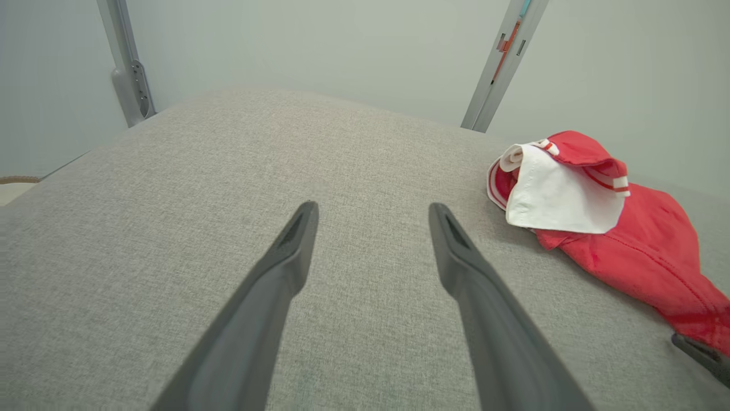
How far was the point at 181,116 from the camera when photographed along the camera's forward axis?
352 mm

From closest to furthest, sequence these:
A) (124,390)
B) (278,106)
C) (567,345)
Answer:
(124,390) → (567,345) → (278,106)

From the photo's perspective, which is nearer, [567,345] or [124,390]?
[124,390]

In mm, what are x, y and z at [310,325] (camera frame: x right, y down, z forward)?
(-35, 83, 178)

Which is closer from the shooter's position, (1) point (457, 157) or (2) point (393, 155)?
(2) point (393, 155)

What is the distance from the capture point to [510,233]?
26.2cm

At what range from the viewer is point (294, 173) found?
279mm

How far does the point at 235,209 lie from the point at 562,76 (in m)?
0.795

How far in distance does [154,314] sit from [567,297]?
298 millimetres

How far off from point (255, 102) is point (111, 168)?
204 millimetres

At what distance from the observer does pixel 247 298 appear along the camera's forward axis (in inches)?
2.71

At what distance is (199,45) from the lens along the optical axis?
745 mm

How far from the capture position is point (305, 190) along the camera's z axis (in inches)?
10.28

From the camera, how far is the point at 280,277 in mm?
77

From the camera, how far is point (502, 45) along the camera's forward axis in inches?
25.65

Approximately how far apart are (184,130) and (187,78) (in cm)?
63.4

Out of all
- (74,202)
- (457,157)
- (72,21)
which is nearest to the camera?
(74,202)

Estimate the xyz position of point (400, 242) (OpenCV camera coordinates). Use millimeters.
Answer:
(30, 38, 234)

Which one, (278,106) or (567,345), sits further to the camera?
(278,106)

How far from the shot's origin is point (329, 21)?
672 mm

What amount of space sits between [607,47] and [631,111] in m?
0.187

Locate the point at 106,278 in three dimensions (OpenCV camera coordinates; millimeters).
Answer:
(-169, 54, 176)

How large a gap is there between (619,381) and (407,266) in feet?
0.537
